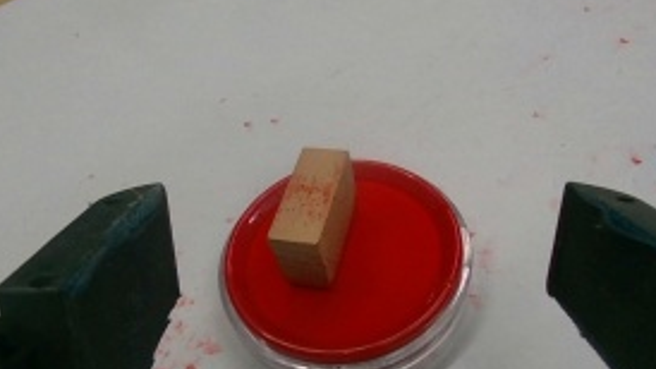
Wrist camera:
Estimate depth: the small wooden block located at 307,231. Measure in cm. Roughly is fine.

14 centimetres.

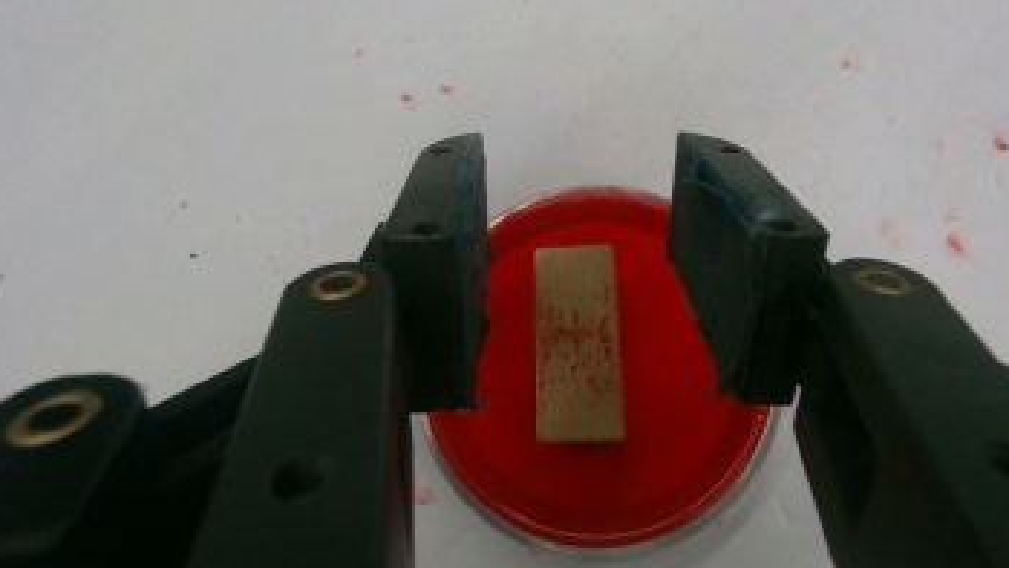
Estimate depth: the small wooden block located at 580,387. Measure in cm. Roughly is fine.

11 centimetres.

